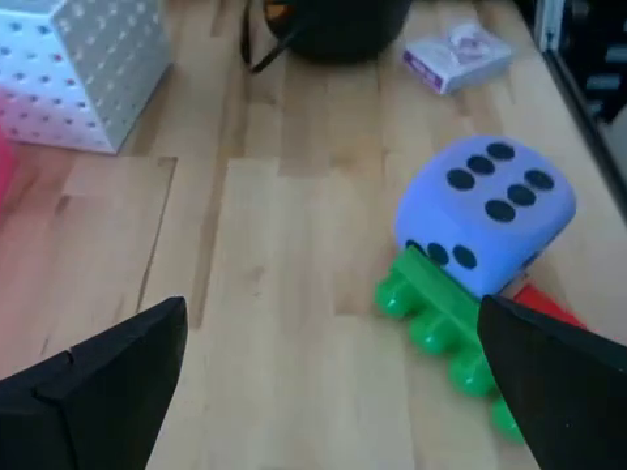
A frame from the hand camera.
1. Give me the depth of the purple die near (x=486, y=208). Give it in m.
0.237
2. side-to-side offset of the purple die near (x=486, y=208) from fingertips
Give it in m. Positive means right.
0.096
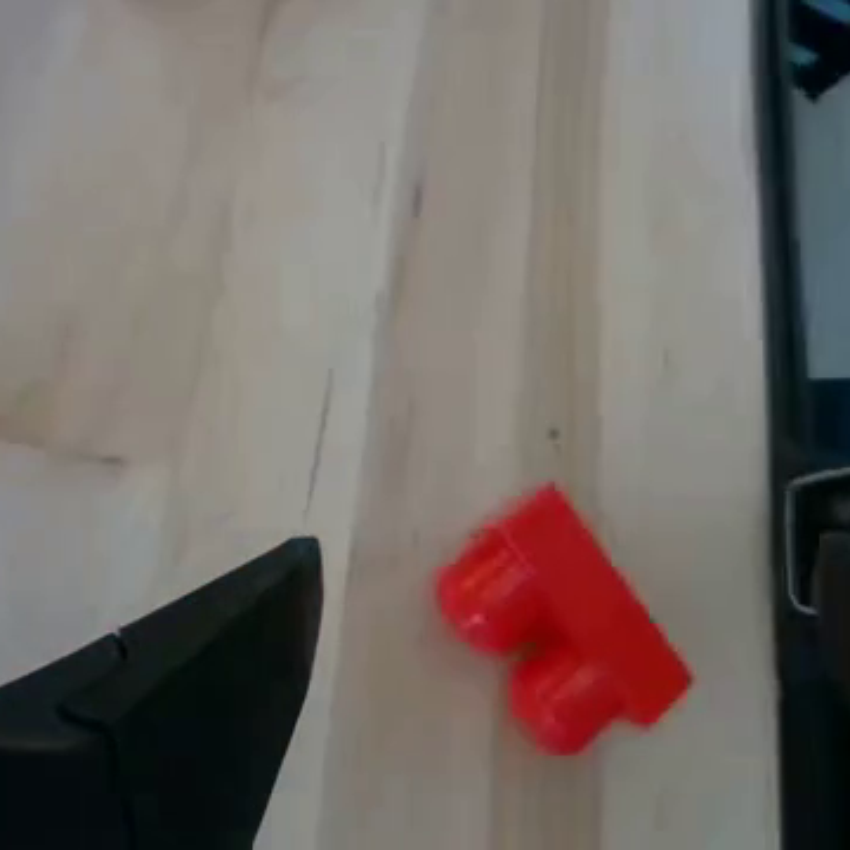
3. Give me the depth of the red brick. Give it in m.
0.186
